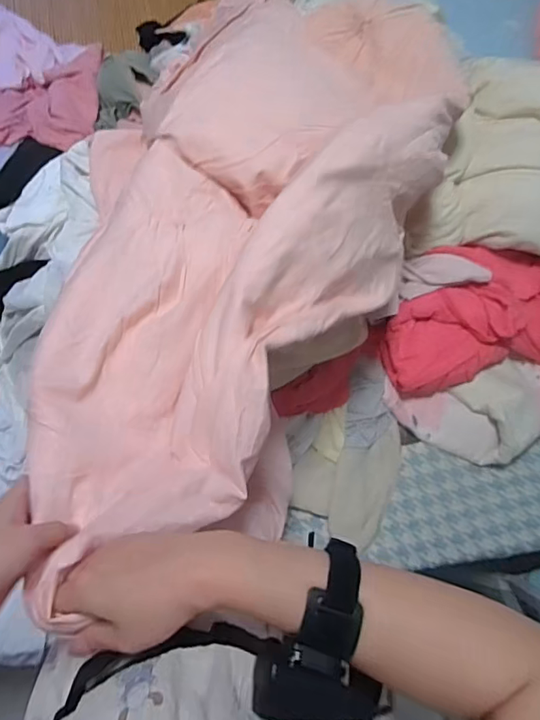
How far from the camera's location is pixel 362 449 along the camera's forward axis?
0.990 m

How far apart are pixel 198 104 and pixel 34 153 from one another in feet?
1.290

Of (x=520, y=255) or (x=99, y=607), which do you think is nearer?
(x=99, y=607)

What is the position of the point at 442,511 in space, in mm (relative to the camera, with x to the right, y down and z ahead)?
(311, 268, 991)

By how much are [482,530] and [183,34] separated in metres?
1.202

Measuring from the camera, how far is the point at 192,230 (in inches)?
25.77

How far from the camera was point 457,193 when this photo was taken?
1.024 m

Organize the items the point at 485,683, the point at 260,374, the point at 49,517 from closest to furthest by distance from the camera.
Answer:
1. the point at 485,683
2. the point at 49,517
3. the point at 260,374

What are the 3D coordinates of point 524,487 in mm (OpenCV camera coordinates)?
(473, 229, 1022)

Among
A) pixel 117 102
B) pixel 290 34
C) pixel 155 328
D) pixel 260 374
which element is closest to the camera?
pixel 260 374

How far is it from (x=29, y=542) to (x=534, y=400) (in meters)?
0.904

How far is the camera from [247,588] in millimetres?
342

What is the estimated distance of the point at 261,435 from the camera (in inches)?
20.39

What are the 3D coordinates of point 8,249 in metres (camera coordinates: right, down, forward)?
(-0.507, -0.216, 0.882)

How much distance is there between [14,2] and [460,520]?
1.599m

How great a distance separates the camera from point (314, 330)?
589mm

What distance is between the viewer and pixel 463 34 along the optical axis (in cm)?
117.1

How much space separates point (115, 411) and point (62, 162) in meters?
0.624

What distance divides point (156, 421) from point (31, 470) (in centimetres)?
15.4

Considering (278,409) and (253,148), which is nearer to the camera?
(253,148)

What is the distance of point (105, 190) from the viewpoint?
0.871m

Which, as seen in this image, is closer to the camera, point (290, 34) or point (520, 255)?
point (290, 34)

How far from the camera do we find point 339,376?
0.988m
